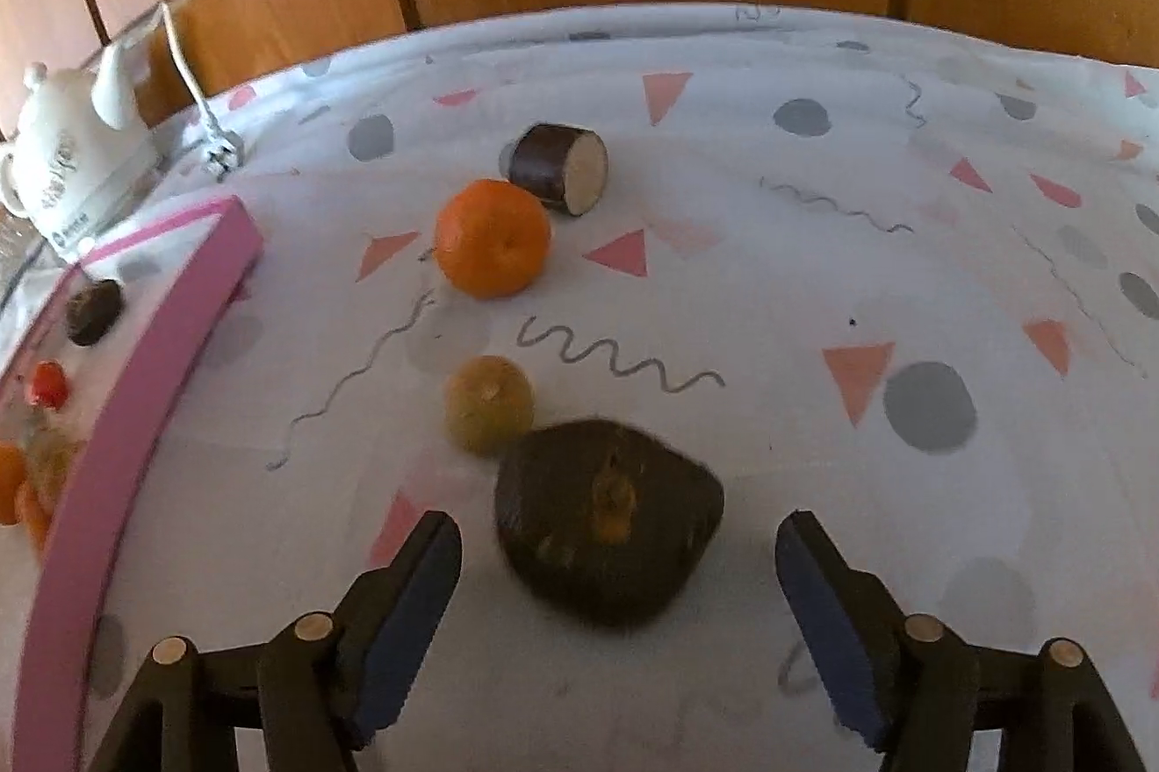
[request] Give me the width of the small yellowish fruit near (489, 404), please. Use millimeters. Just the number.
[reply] 23
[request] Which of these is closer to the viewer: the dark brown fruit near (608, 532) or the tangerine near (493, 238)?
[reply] dark brown fruit
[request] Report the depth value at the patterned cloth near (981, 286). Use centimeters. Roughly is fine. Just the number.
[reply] 17
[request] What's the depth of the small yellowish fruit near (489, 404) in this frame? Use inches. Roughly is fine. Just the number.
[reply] 5
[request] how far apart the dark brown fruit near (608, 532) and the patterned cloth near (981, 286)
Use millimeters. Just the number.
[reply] 168
